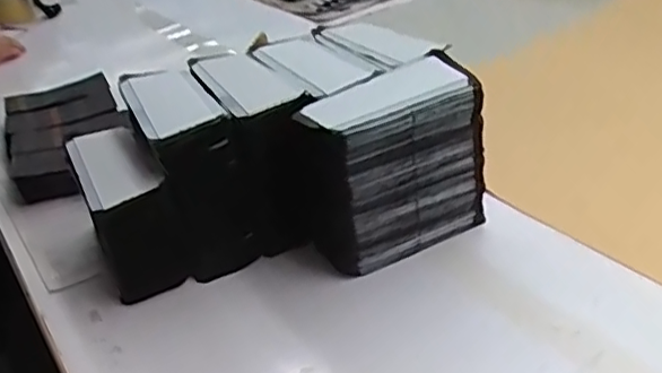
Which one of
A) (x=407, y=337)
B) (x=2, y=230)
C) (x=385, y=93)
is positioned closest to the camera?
(x=407, y=337)

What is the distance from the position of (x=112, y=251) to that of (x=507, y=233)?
37.4 centimetres

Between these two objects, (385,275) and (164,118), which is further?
(164,118)

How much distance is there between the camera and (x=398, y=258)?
0.65 meters

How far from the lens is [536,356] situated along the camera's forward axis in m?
0.54

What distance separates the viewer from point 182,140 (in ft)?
1.90

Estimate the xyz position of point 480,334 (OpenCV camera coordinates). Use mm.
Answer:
(126, 124, 562)

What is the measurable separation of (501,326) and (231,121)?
29.8 centimetres

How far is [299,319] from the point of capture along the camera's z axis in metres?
0.60

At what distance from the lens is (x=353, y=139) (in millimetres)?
561

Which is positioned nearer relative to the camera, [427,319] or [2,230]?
[427,319]

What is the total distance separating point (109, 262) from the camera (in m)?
0.60

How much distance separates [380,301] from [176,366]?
18.5 cm

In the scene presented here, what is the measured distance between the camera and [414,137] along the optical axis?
23.33 inches

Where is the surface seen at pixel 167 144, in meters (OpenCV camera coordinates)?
(-0.142, -0.037, 0.581)

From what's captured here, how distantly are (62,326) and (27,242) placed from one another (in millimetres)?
145

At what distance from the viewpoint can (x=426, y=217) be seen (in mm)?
646

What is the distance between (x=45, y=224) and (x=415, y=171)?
405mm

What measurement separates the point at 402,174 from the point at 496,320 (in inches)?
5.95

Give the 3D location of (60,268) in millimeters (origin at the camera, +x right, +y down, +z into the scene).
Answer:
(-273, 83, 675)

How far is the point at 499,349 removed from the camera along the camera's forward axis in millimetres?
546

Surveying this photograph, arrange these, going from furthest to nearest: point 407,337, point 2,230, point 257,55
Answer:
point 257,55
point 2,230
point 407,337

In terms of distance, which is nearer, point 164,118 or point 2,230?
point 2,230
